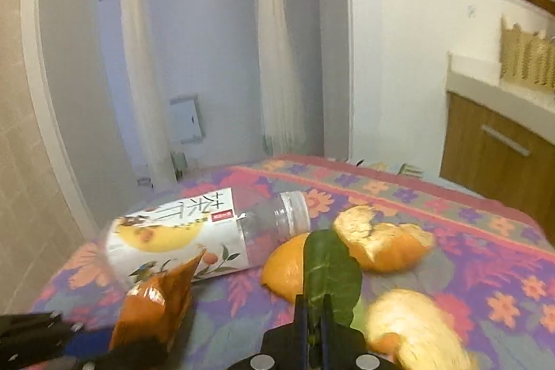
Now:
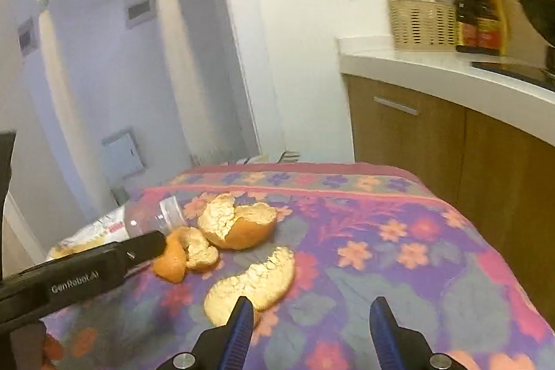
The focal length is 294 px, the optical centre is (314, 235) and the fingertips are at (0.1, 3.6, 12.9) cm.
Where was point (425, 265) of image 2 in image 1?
out of view
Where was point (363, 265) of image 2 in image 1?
[513, 323]
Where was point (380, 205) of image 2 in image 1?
[518, 255]
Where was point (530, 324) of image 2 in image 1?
out of view
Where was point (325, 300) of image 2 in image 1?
[482, 358]
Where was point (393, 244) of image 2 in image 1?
[536, 303]
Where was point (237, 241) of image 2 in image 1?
[389, 265]
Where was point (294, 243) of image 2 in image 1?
[442, 281]
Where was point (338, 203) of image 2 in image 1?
[478, 242]
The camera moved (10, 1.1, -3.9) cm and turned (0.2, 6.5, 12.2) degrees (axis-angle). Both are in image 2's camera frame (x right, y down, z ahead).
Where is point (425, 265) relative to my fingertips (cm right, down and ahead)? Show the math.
In image 1: out of view, so can't triangulate
Depth by eye ~ 21.9 cm
Right of the camera ~ 8.7 cm
Down from the camera ~ 2.4 cm
Offset = (right, down, depth) - fingertips = (8.7, 2.4, 21.9) - (0.1, 3.6, 12.9) = (8.6, -1.2, 9.0) cm
Between the fingers? no
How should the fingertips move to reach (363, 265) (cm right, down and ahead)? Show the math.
In image 1: (513, 323)
Lens distortion: too large to triangulate
Depth by eye ~ 23.2 cm
Right of the camera = (x - centre x) * depth / focal length = (363 - 314) * 23.2 / 294 = 3.9 cm
Down from the camera = (y - centre y) * depth / focal length = (265 - 235) * 23.2 / 294 = 2.4 cm
Offset = (right, down, depth) - fingertips = (3.9, 2.4, 23.2) - (0.1, 3.6, 12.9) = (3.8, -1.2, 10.3) cm
Between the fingers? no
